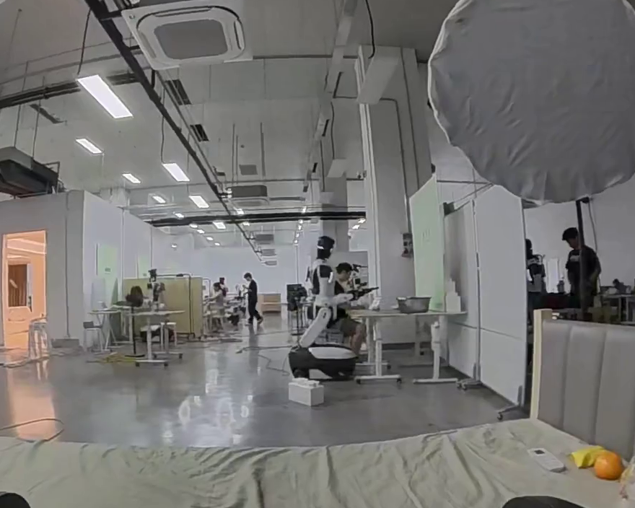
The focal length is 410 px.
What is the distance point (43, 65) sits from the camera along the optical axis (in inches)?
219.54

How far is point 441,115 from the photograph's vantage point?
142.9 cm

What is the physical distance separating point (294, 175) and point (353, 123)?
1.782m

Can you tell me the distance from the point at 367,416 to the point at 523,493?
7.649 ft

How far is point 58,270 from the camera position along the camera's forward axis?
21.066ft

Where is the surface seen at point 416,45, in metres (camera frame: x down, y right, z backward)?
(-3.700, 1.815, -6.651)

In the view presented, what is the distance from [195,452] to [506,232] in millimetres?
2888

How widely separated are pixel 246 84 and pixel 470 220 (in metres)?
5.459

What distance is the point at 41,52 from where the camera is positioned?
17.478ft

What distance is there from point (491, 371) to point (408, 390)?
81.8cm

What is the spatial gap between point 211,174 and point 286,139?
6.001ft

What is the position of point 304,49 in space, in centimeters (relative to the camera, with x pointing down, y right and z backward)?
(-362.3, -14.2, -675.8)

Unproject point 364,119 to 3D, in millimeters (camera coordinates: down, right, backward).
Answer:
(-2333, 847, -6925)

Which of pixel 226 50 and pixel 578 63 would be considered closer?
pixel 578 63

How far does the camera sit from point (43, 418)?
271.7 centimetres

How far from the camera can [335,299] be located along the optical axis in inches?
172.29

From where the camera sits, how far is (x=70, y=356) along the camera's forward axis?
5.727m

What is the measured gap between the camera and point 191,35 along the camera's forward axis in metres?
3.291

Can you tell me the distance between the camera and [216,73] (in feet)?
23.597

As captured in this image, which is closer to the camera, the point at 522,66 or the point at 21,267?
the point at 522,66

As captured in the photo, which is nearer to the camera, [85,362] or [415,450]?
[415,450]

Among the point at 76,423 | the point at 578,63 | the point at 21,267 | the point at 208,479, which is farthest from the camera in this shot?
the point at 21,267

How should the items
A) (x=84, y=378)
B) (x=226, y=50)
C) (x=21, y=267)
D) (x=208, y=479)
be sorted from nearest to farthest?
(x=208, y=479), (x=226, y=50), (x=84, y=378), (x=21, y=267)
